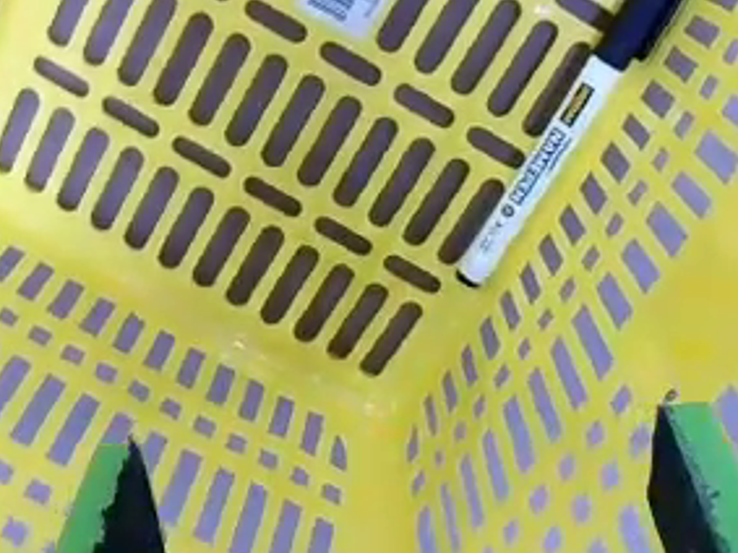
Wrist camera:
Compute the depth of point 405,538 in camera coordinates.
29.7cm
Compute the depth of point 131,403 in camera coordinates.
29.4cm
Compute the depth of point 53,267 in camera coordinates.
32.1cm
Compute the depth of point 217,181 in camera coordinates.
31.5cm
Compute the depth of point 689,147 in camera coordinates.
24.4cm
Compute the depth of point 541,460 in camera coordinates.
24.9cm
